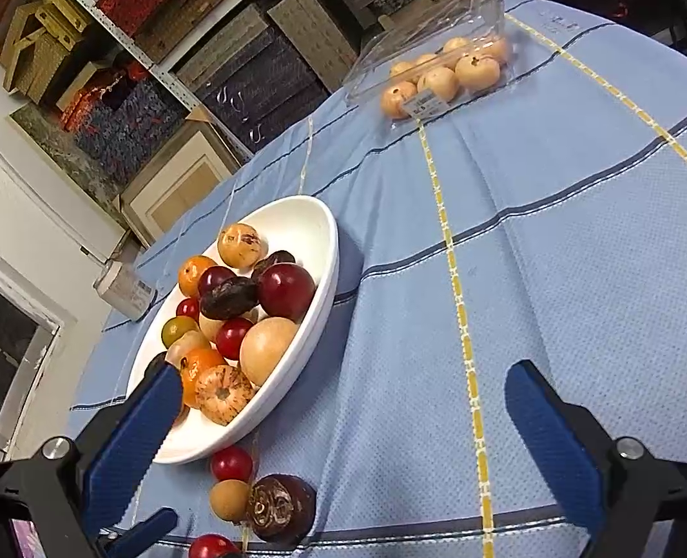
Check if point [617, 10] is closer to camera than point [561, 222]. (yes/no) no
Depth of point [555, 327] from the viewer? Point [555, 327] lies at roughly 16.4cm from the camera.
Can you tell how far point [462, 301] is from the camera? The distance from the camera to point [462, 301] is 21.0cm.
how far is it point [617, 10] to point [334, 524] As the crow flies, point [617, 10] to point [334, 524] is 150.3cm.
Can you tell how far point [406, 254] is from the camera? Point [406, 254] appears at a camera distance of 26.3cm.
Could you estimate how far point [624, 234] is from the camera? Looking through the camera, point [624, 234] is about 16.0cm away.
